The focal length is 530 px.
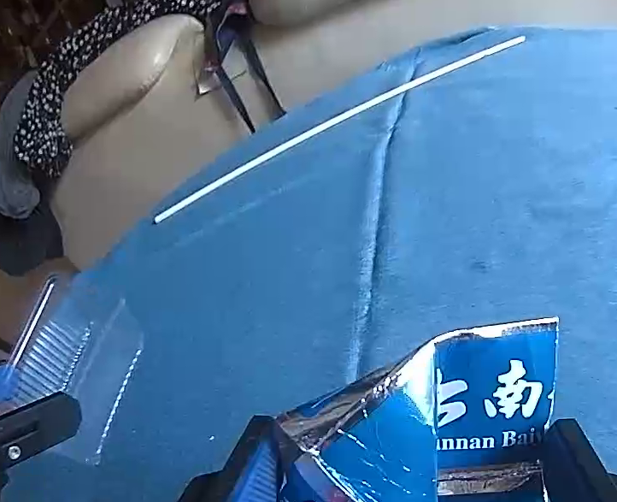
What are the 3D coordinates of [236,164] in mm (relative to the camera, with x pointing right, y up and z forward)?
(-102, 119, 723)

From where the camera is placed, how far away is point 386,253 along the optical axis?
14.97 inches

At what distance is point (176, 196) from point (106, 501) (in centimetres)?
50.1

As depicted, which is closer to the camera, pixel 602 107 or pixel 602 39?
pixel 602 107

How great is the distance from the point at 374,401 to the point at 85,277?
63.6 centimetres

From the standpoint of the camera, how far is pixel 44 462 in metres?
0.373

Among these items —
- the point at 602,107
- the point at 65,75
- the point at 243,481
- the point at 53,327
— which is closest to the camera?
the point at 243,481

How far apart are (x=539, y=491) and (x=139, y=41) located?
3.437 ft

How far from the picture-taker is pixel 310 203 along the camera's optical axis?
1.668 ft

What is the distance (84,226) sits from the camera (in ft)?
4.036

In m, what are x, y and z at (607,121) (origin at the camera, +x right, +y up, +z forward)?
(0.253, 0.117, 0.393)

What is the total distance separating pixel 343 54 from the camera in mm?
823

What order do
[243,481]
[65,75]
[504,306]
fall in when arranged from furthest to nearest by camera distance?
1. [65,75]
2. [504,306]
3. [243,481]

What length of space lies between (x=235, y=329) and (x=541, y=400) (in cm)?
31.0

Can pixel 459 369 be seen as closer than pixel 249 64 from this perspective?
Yes

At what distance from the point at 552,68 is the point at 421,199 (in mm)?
273

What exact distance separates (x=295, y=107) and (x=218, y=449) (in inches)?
27.81

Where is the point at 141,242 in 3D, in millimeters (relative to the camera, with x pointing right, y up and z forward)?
(-217, 13, 658)

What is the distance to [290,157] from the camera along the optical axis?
2.104ft

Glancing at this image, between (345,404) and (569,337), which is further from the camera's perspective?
(569,337)

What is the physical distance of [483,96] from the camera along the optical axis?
542 millimetres

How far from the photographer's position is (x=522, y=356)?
0.361 feet

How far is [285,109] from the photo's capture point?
35.87 inches
